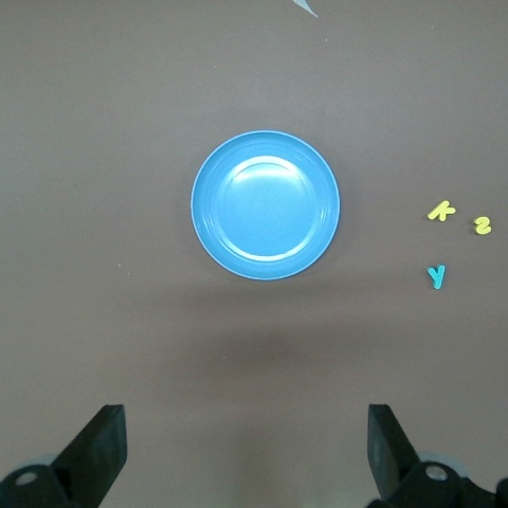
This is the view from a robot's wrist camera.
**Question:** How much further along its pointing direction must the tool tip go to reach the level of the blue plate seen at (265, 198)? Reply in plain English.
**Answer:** Something like 0.408 m.

